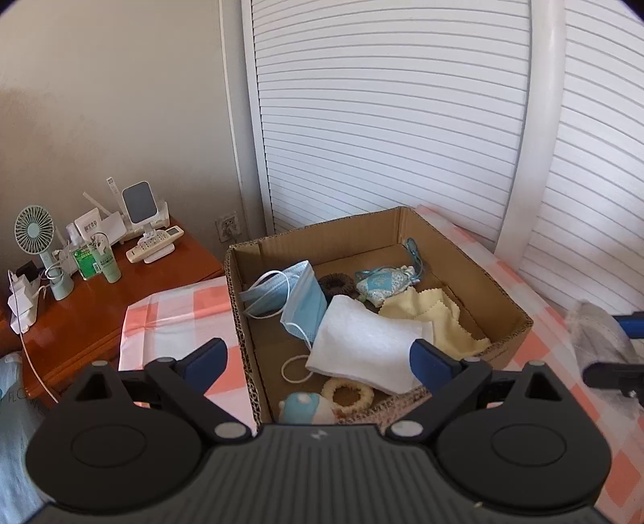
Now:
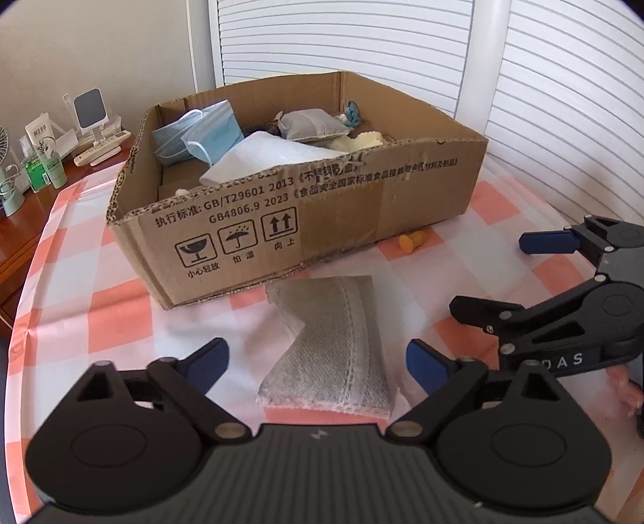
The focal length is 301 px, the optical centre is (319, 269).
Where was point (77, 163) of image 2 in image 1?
[131, 260]
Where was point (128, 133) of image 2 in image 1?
[180, 231]
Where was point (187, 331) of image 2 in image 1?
hidden
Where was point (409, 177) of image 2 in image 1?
hidden
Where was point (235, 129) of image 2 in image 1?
[317, 291]
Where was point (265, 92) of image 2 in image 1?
[333, 234]
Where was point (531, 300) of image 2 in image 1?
hidden
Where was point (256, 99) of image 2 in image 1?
[325, 240]
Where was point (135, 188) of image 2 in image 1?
[257, 386]
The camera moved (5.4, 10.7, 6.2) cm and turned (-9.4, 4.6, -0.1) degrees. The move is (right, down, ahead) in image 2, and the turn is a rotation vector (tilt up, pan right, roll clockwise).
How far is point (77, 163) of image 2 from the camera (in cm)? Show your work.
Same point in image 1: (131, 260)
Lens distortion: too large to triangulate
Estimated depth ≈ 41.9 cm
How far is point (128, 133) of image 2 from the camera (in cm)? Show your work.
Same point in image 1: (180, 231)
Lens distortion: too large to triangulate
Estimated depth ≈ 48.2 cm
